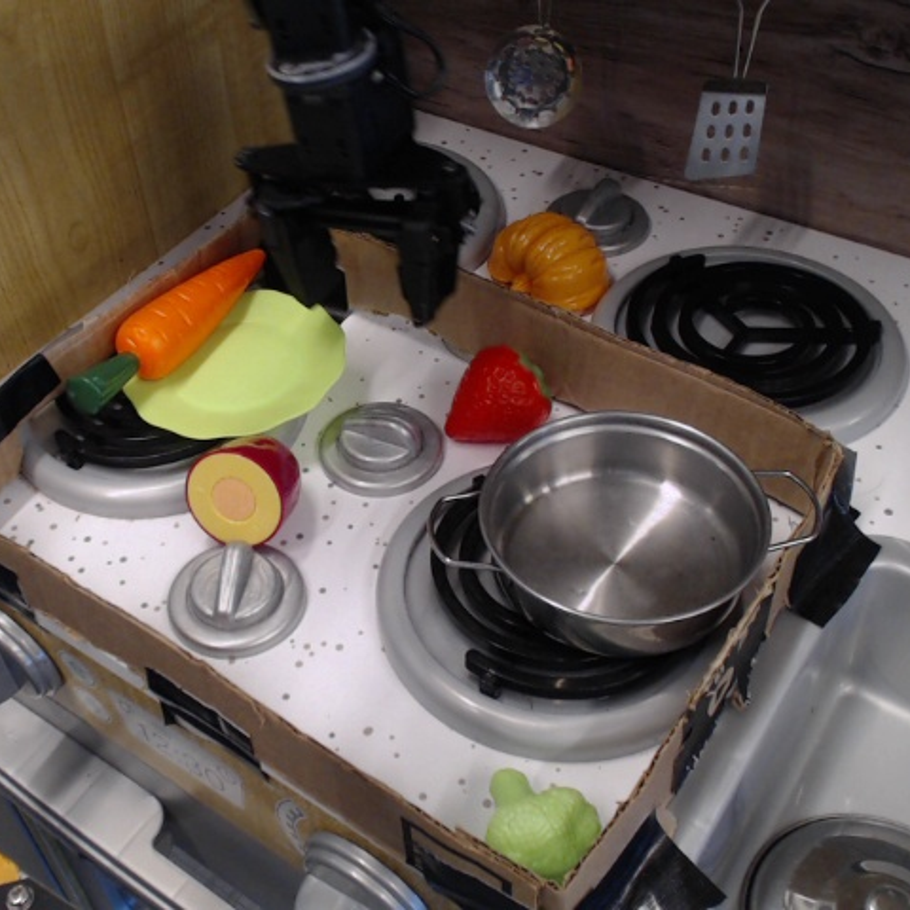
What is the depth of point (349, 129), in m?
0.422
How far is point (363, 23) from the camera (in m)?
0.421
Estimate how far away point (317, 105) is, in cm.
42.1
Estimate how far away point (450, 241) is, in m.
0.441
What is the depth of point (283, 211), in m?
0.466
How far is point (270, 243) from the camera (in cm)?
47.8
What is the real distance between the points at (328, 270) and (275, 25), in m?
0.123
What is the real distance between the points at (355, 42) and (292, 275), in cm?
10.6
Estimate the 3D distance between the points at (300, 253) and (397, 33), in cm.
9.7
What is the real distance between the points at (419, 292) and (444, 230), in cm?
2.8
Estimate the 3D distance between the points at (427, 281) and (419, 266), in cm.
0.7
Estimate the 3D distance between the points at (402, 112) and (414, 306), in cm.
7.5
